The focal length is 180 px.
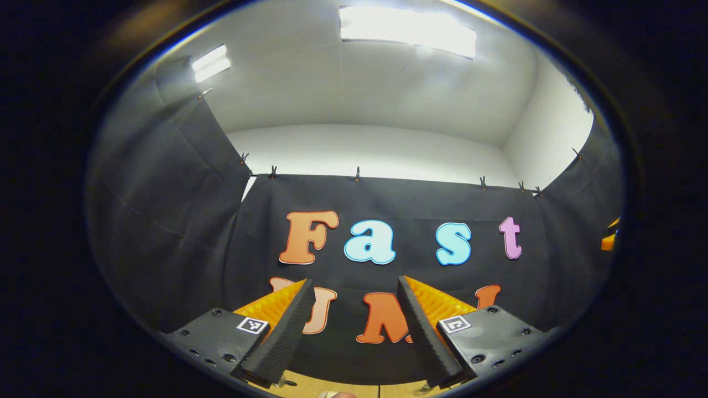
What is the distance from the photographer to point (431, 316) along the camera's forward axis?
0.078 meters

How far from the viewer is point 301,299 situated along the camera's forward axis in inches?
4.55
